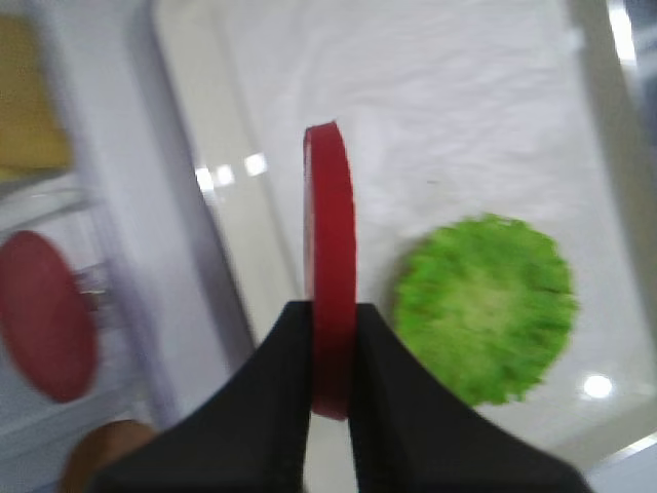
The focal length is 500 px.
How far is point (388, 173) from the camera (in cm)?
30.2
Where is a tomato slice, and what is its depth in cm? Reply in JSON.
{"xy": [331, 299], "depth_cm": 10.1}
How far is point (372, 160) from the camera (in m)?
0.300
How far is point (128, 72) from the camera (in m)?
0.283
